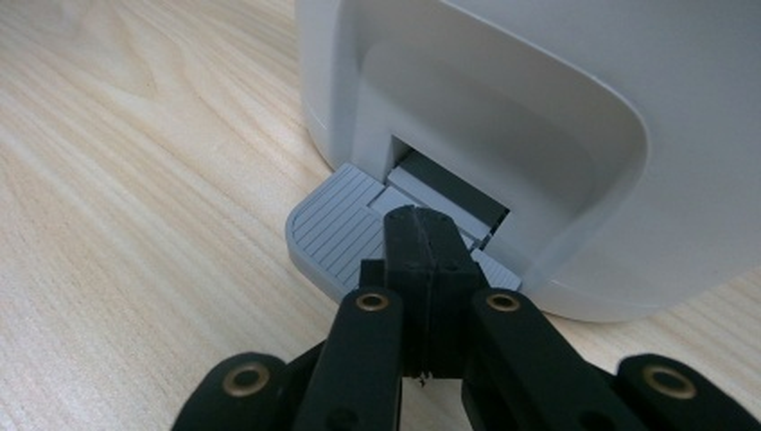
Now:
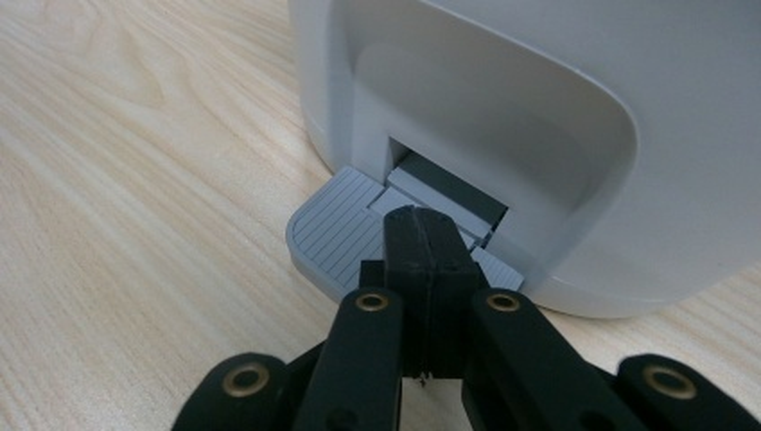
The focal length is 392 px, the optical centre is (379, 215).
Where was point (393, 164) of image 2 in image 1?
[394, 163]
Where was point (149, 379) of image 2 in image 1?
[142, 378]
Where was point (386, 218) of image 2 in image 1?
[386, 217]
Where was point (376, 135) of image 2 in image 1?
[378, 133]
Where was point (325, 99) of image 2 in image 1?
[329, 96]
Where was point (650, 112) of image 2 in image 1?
[664, 122]
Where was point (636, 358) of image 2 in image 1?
on the gripper
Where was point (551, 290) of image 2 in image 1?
[549, 293]
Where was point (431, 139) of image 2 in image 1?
[436, 140]
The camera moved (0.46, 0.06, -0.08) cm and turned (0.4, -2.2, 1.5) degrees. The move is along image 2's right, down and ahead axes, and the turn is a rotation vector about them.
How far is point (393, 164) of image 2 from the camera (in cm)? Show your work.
Same point in image 1: (394, 163)
Lens distortion: small
Corrected for the turn = (394, 163) rotated by (-0.4, 2.2, -1.5) degrees = (408, 165)
Disparity in x = 408 - 393 = 15 px
Pixels from centre = 408 - 379 = 29 px
Depth = (focal length · move right - pixels from centre · move ahead) / disparity = (392 · 0.46 - 29 · (-0.08)) / 15 = (180.32 - (-2.32)) / 15 = 182.64 / 15 = 12.2 cm
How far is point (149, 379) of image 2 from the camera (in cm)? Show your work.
Same point in image 1: (142, 378)
Lens distortion: small
Corrected for the turn = (142, 378) rotated by (-0.4, 2.2, -1.5) degrees = (166, 383)
Disparity in x = 166 - 149 = 17 px
Pixels from centre = 166 - 379 = -213 px
Depth = (focal length · move right - pixels from centre · move ahead) / disparity = (392 · 0.46 - (-213) · (-0.08)) / 17 = (180.32 - 17.04) / 17 = 163.28 / 17 = 9.6 cm
